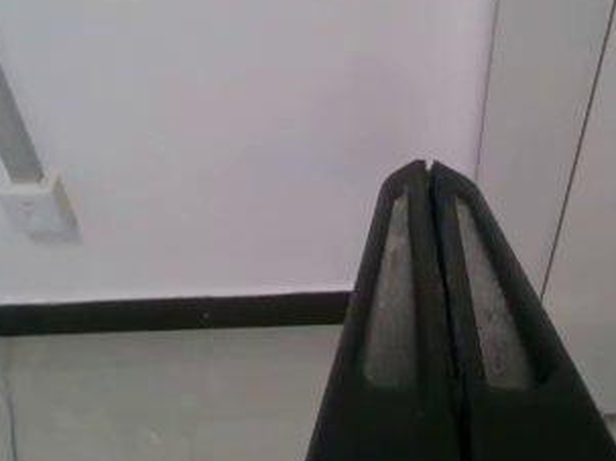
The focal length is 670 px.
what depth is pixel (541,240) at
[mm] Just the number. 629
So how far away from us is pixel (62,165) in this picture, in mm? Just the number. 917
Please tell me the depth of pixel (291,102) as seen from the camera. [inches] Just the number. 34
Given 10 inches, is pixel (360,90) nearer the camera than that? no
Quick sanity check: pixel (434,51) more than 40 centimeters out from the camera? yes
